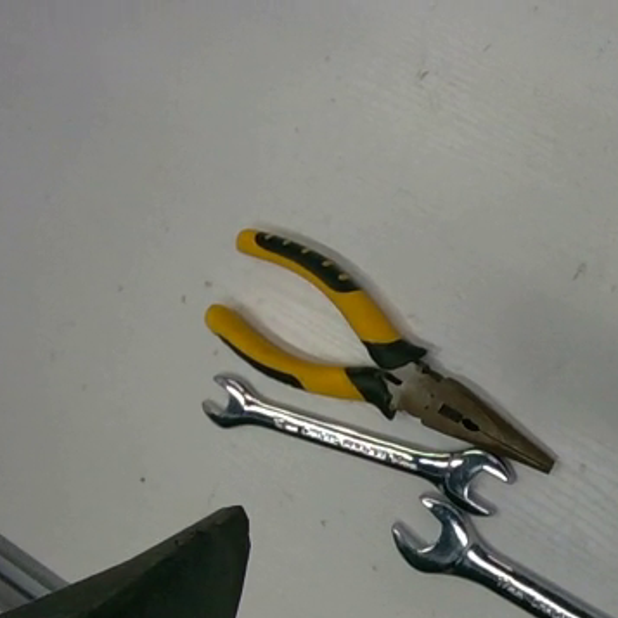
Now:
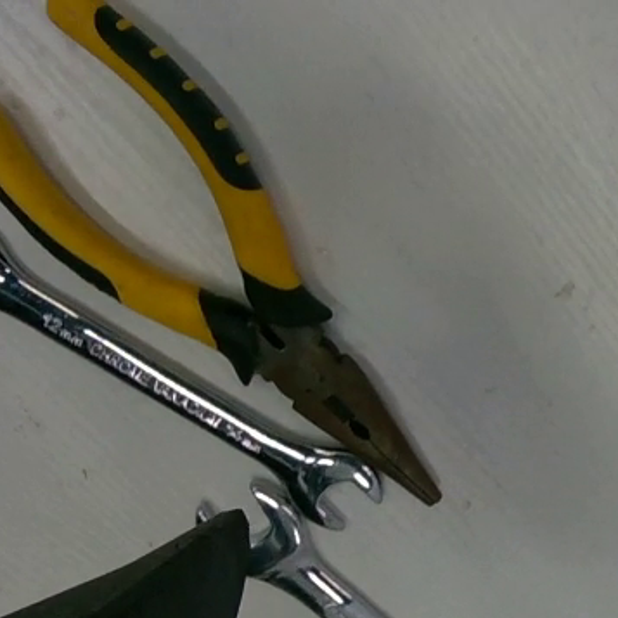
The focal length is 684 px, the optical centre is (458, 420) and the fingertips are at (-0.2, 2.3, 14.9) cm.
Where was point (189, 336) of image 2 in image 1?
[348, 399]
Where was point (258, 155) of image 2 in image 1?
[356, 274]
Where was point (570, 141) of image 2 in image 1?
[535, 173]
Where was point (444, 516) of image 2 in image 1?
[568, 482]
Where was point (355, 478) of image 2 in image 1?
[485, 468]
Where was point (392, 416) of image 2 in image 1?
[492, 408]
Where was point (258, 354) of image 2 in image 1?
[388, 393]
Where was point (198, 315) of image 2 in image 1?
[346, 380]
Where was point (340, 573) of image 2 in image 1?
[506, 556]
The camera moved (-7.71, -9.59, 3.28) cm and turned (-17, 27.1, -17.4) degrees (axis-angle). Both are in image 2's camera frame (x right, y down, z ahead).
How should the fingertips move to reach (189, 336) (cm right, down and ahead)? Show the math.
Match in image 1: (348, 399)
Lens distortion: small
With the camera's turn undone = (348, 399) rotated by (17, -27.1, 17.4) degrees = (-10, 54)
Shift in y = 54 − 336 = -282 px
Pixels from centre = 54 − 420 = -366 px
Depth = (focal length × move down − pixels from centre × move ahead) ÷ shift = (684 × (-9.59) − (-366) × 3.28) ÷ (-282) = (-6559.56 − (-1200.48)) ÷ (-282) = -5359.08 ÷ (-282) = 19.0 cm
Right of the camera = (x − centre x) × depth ÷ focal length = (189 − 458) × 19.0 ÷ 684 = -7.5 cm
Down from the camera = (y − centre y) × depth ÷ focal length = (336 − 420) × 19.0 ÷ 684 = -2.3 cm
Offset = (right, down, depth) − fingertips = (-7.5, -2.3, 19.0) − (-0.2, 2.3, 14.9) = (-7.3, -4.6, 4.1) cm
If I closed now, would that point be between the fingertips? no
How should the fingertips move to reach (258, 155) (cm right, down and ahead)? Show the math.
Match in image 1: (356, 274)
Lens distortion: small
With the camera's turn undone = (356, 274) rotated by (17, -27.1, 17.4) degrees = (38, -116)
Shift in y = -116 − 155 = -271 px
Pixels from centre = -116 − 420 = -536 px
Depth = (focal length × move down − pixels from centre × move ahead) ÷ shift = (684 × (-9.59) − (-536) × 3.28) ÷ (-271) = (-6559.56 − (-1758.08)) ÷ (-271) = -4801.48 ÷ (-271) = 17.7 cm
Right of the camera = (x − centre x) × depth ÷ focal length = (258 − 458) × 17.7 ÷ 684 = -5.2 cm
Down from the camera = (y − centre y) × depth ÷ focal length = (155 − 420) × 17.7 ÷ 684 = -6.9 cm
Offset = (right, down, depth) − fingertips = (-5.2, -6.9, 17.7) − (-0.2, 2.3, 14.9) = (-5.0, -9.2, 2.8) cm
If I closed now, would that point be between the fingertips? no
